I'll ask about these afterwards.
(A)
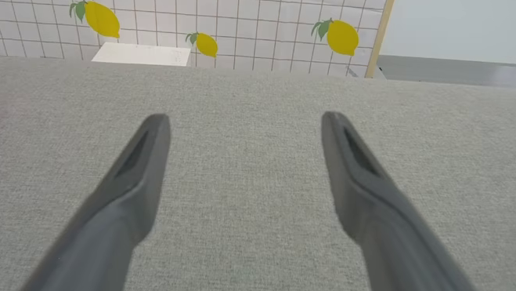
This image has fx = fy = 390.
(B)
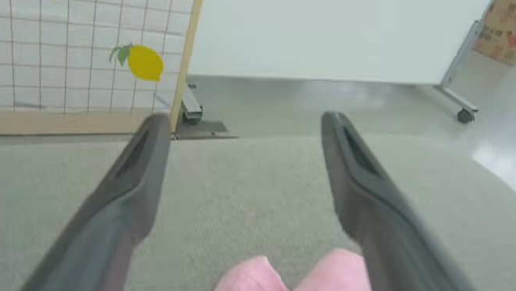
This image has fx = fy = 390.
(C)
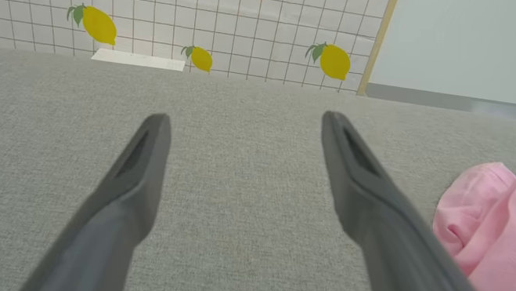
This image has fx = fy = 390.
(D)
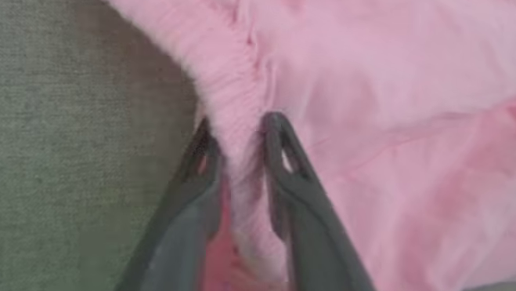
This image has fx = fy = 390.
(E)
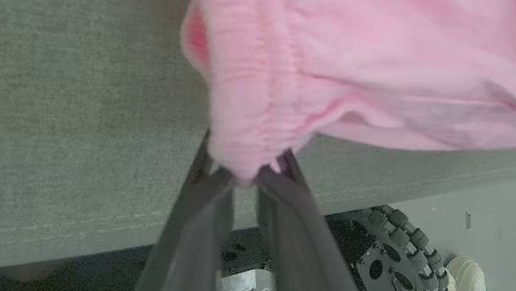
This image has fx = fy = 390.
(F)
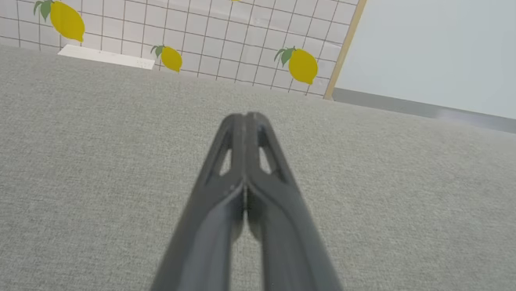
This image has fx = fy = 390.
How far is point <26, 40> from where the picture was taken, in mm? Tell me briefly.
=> Close to 860 millimetres.
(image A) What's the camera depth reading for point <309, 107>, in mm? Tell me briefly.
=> 382 millimetres, roughly.
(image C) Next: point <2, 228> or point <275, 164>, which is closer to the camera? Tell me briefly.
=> Point <2, 228> is nearer the lens.
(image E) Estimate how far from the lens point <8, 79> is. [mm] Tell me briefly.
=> 111 millimetres.
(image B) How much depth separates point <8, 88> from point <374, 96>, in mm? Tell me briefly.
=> Depth difference is 831 millimetres.
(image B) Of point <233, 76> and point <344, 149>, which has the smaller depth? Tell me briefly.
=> Point <344, 149> is in front.
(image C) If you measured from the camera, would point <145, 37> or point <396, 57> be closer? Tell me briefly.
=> Point <145, 37> is nearer.
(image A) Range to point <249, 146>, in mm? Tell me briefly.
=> Approximately 321 millimetres.
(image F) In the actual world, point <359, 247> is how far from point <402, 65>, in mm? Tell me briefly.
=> Just about 994 millimetres.
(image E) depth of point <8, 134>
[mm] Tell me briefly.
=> Estimated at 116 millimetres.
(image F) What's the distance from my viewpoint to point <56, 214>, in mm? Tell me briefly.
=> Its depth is about 233 millimetres.
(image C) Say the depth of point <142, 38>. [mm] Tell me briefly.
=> I'd say 892 millimetres.
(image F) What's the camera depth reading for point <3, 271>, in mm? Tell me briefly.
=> I'd estimate 198 millimetres.
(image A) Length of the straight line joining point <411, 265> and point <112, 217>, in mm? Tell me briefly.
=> The distance is about 55 millimetres.
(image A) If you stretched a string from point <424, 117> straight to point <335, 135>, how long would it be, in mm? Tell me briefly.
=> Straight line: 330 millimetres.
